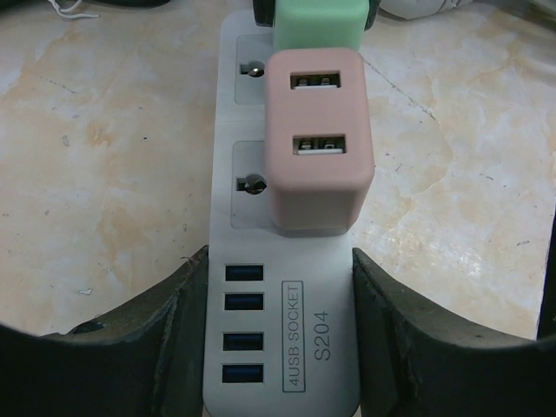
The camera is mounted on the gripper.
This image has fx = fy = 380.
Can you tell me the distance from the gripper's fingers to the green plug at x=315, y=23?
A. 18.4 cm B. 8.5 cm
B. 8.5 cm
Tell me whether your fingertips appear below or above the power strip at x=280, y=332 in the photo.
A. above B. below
A. above
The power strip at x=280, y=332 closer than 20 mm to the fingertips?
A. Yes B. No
B. No
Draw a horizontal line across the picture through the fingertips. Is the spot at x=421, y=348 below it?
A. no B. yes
B. yes
